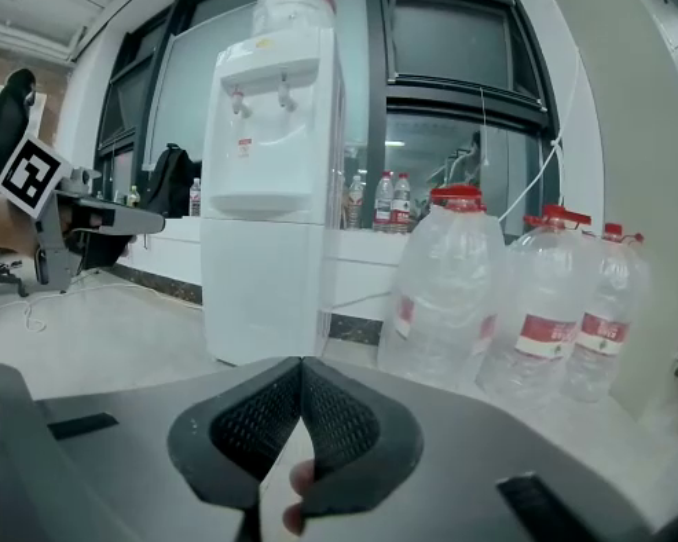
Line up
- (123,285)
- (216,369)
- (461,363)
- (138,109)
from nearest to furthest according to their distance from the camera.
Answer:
1. (461,363)
2. (216,369)
3. (123,285)
4. (138,109)

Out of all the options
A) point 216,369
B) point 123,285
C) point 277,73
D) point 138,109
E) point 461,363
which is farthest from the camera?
point 138,109

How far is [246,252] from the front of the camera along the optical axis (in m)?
0.407

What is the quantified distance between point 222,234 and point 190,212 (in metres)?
0.806

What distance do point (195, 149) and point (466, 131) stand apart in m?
1.576

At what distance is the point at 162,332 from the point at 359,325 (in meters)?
0.695

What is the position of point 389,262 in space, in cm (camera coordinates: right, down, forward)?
(16.1, -2.7, 66.2)

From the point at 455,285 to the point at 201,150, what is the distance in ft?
4.814

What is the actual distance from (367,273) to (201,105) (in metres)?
1.467

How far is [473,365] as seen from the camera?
1.431 ft

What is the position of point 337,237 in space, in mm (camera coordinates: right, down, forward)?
(-3, -99, 607)

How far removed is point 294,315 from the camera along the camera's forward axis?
1.406ft

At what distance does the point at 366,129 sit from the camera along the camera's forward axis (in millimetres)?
853

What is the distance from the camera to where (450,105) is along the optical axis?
0.776 metres

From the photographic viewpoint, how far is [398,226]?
0.744 meters

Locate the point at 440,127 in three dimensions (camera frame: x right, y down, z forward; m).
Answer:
(0.528, -0.688, 0.868)

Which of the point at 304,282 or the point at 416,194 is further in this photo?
the point at 416,194

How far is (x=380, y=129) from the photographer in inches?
31.46

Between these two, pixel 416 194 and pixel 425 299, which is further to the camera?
pixel 416 194

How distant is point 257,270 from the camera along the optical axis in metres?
0.413

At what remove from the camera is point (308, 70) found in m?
0.316

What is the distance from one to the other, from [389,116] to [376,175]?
34.6 centimetres

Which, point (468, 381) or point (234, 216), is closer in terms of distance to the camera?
point (234, 216)
